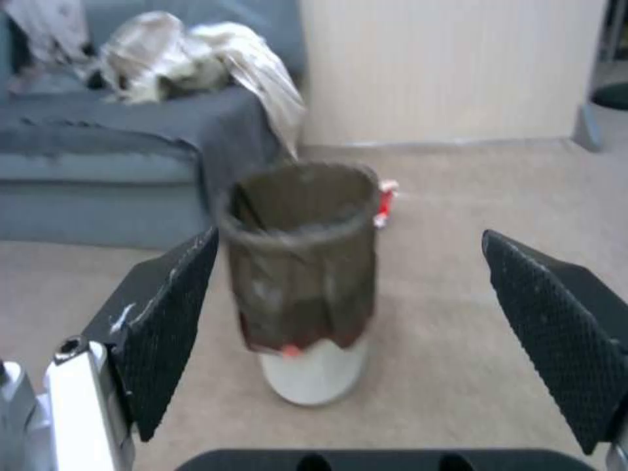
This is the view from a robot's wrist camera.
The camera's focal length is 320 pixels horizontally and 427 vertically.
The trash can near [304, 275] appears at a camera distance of 15.5 in.
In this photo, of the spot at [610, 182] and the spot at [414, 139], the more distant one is the spot at [414, 139].
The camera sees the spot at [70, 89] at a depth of 54.7 in.
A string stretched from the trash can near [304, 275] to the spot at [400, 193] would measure 29.7 in.
